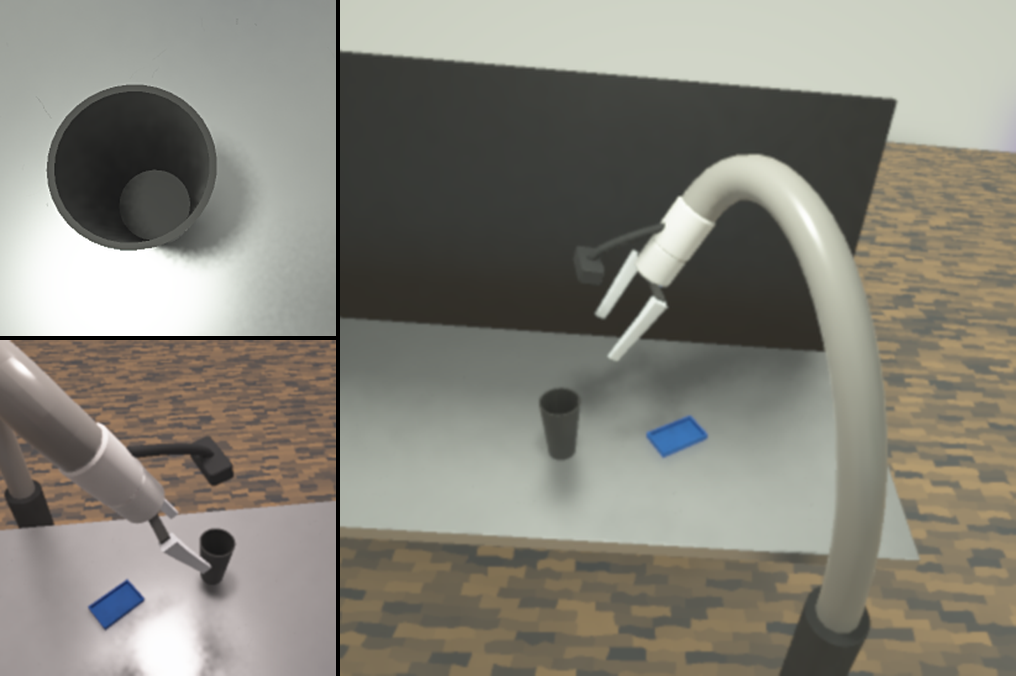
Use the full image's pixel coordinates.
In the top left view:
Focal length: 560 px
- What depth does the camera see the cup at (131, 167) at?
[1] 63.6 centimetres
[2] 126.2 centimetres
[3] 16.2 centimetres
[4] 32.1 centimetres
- 4
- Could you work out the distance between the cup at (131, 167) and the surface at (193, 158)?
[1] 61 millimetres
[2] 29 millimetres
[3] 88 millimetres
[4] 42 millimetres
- 1
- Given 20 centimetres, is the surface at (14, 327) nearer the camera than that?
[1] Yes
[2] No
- 2
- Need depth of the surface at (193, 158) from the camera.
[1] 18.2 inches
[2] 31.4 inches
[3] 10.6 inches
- 3
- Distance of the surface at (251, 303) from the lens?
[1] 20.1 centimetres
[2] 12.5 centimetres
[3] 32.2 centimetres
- 3
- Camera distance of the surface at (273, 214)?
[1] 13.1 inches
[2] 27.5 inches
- 1
